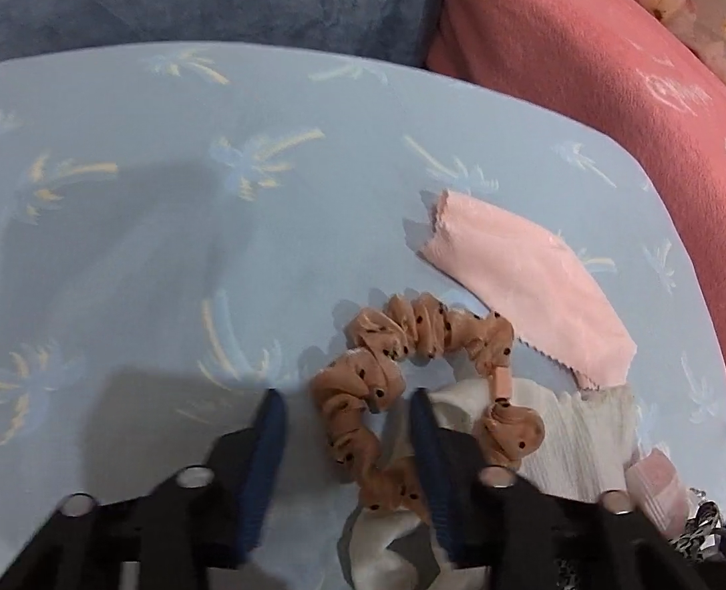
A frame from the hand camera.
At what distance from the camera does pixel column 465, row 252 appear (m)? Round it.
0.16m
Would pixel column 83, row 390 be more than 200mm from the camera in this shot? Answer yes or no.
no
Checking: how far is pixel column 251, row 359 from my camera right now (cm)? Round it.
13cm
